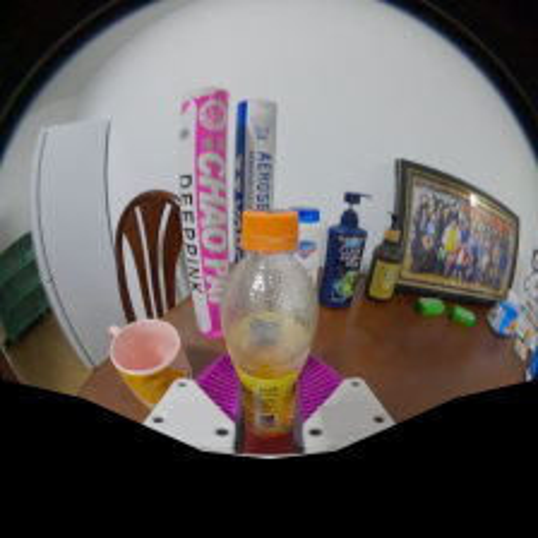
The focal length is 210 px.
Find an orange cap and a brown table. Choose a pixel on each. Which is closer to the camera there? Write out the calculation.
Orange cap: pixel (270, 231), depth ~ 8.4 cm
Brown table: pixel (385, 354), depth ~ 30.7 cm
Depths: 8.4 < 30.7
Answer: orange cap
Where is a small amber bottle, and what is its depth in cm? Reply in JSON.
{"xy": [387, 262], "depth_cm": 40.9}
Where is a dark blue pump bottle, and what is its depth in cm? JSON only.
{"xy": [351, 248], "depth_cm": 37.6}
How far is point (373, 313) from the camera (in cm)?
42.1
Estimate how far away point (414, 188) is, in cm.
42.2
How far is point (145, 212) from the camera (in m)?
0.613
